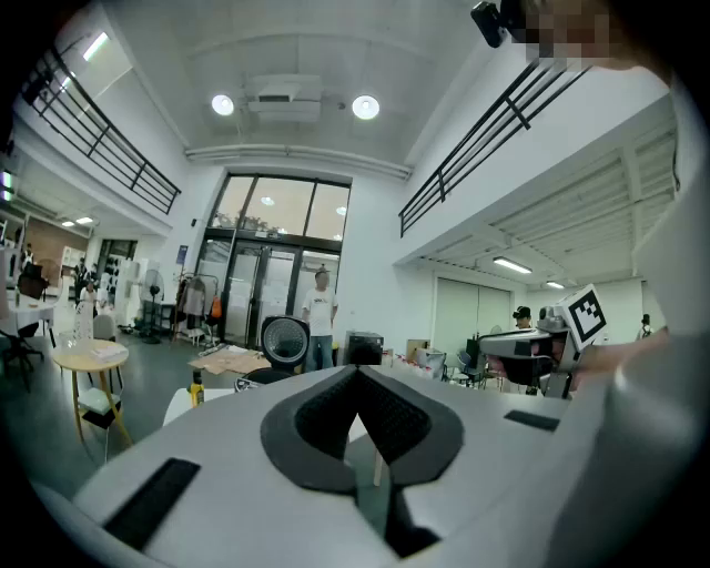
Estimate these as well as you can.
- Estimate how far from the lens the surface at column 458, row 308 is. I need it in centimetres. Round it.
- About 400 centimetres.
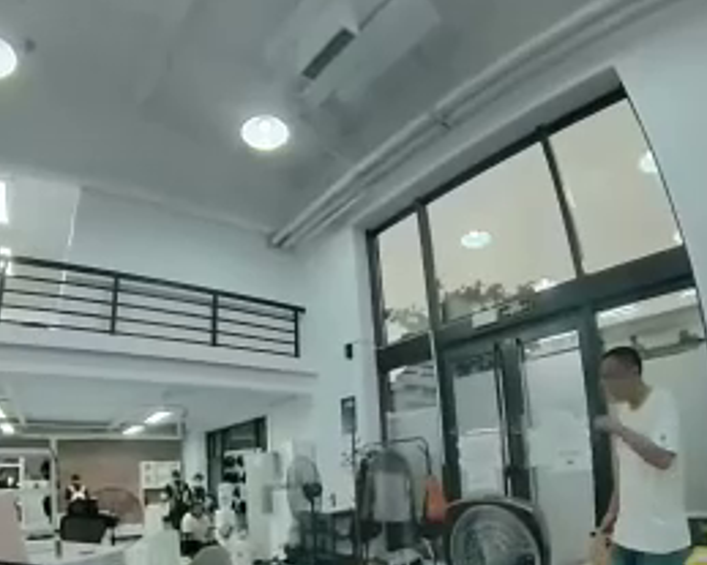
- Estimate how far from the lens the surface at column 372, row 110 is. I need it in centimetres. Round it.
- About 516 centimetres.
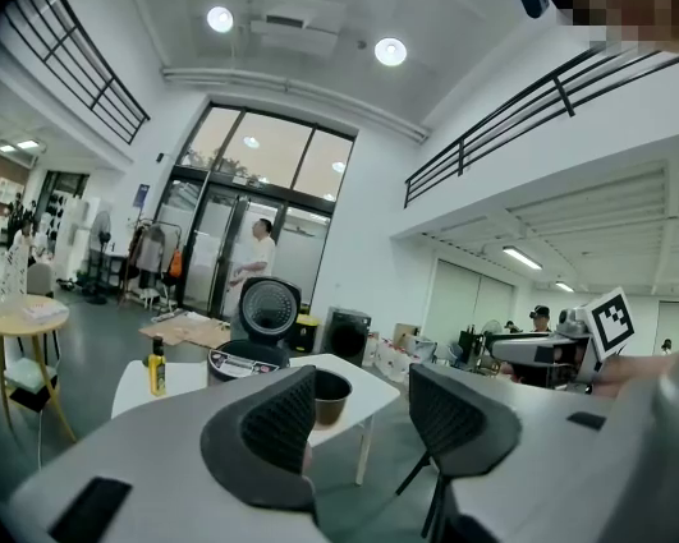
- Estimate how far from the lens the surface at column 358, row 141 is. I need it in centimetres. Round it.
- About 358 centimetres.
